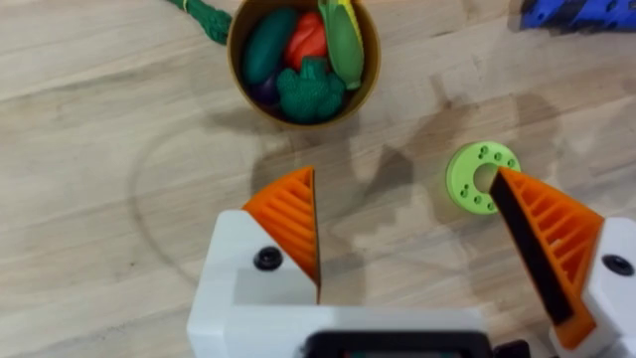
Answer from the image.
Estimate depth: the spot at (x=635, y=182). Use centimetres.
Somewhere near 47.7 centimetres.
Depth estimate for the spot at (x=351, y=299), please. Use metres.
0.447 metres from the camera.
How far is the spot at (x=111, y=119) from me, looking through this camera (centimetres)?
Approximately 40.1 centimetres.
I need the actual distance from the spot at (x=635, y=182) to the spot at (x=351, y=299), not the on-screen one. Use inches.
approx 16.0 inches
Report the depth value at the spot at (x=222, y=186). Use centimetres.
41.9 centimetres.
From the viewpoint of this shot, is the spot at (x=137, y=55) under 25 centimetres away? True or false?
False.
